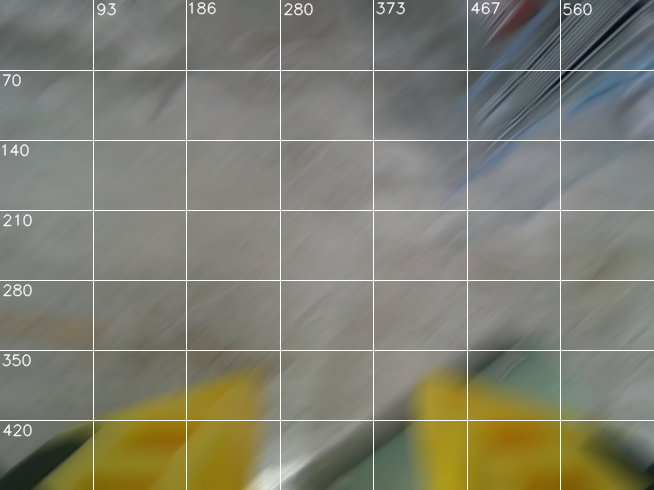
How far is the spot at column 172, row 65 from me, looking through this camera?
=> about 0.125 meters
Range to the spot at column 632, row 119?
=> about 0.191 meters
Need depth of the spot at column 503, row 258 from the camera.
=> about 0.159 meters
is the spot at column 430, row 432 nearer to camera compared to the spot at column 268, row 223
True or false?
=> true
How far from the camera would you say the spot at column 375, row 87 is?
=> about 0.148 meters
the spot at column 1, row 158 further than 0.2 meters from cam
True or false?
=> false
